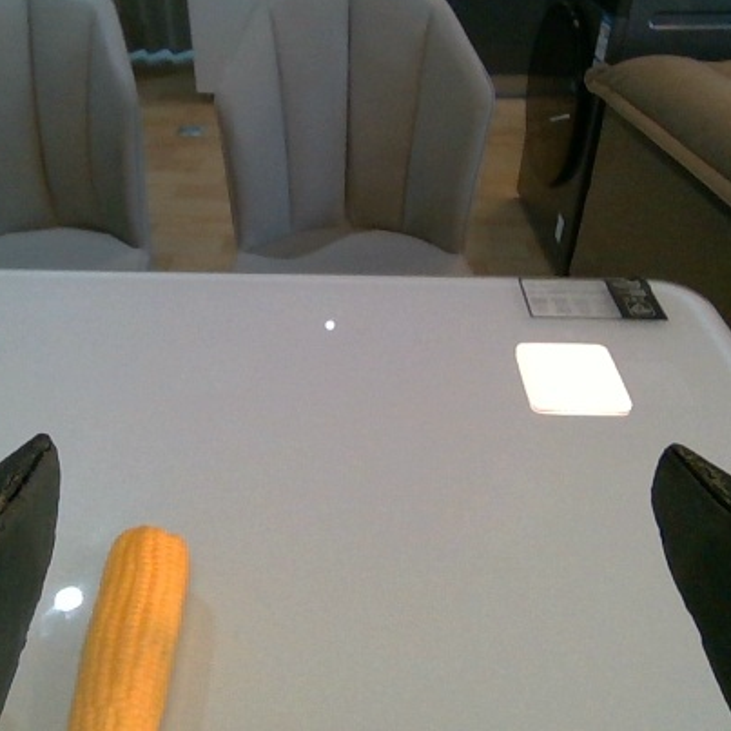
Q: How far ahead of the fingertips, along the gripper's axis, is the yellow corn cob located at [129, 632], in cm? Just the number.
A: 17.1
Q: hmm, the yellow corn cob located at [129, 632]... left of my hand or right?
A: left
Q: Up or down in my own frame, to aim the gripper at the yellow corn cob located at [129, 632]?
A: down
